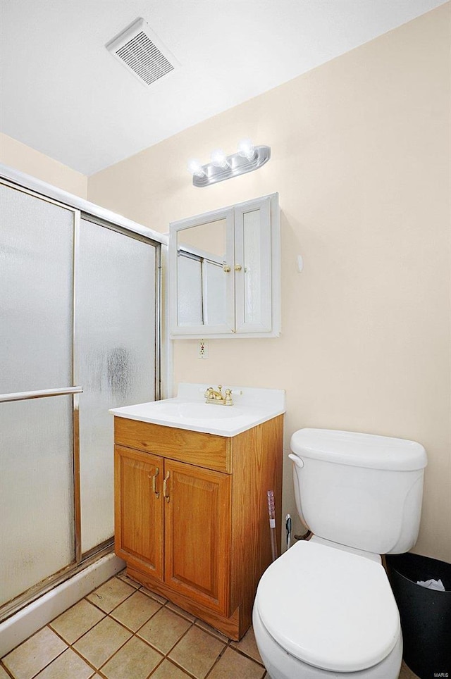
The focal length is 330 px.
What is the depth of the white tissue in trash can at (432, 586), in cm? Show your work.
Endpoints: (416, 582), (444, 587)
True span ≈ 10.4 cm
Apparent span = √((444 − 416)² + (587 − 582)²) = 28 px
Distance from the camera = focal length × true span / apparent span = 330 × 10.4 / 28 = 122.6 cm
